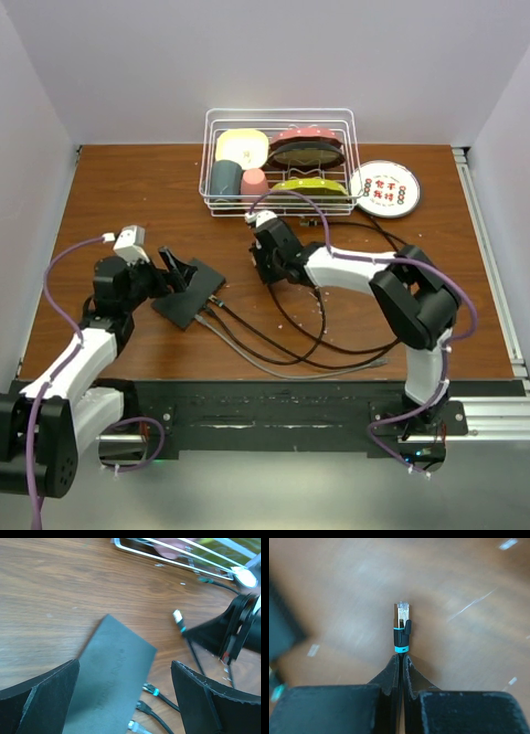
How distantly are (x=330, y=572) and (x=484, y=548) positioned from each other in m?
0.137

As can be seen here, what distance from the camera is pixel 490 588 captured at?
137 millimetres

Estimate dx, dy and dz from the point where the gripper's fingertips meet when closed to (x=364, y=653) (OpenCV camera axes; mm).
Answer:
(-37, -3, 11)

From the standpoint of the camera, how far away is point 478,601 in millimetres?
140

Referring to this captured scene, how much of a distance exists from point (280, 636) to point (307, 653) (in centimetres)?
3.4

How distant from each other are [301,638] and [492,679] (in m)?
0.185

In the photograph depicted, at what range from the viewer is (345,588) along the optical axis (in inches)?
5.92

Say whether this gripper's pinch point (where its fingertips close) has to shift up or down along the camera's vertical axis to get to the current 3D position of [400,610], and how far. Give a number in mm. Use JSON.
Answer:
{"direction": "up", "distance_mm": 41}

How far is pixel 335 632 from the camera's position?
0.522ft

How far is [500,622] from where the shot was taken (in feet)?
0.464

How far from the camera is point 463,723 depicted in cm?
3.0

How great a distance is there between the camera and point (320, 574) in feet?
0.494

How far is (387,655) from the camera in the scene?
158mm

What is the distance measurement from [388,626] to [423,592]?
4.5 centimetres

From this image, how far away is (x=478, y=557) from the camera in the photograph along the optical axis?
0.134 metres

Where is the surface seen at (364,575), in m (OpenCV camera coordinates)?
(-0.035, -0.057, 0.146)

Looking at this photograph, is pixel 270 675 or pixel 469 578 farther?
pixel 270 675

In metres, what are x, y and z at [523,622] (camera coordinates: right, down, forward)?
(0.106, -0.014, 0.139)

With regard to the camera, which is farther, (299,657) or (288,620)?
(299,657)

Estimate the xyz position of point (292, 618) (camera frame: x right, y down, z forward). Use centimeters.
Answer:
(-10.5, -1.9, 15.1)

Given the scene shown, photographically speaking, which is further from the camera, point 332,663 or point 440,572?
point 332,663

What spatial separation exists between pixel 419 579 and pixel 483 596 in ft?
0.189

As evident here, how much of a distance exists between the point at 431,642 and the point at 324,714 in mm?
128

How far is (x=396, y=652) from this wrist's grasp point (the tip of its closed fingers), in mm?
10

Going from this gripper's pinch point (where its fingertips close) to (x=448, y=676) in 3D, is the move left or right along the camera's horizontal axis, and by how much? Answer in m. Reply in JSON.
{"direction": "right", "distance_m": 0.046}
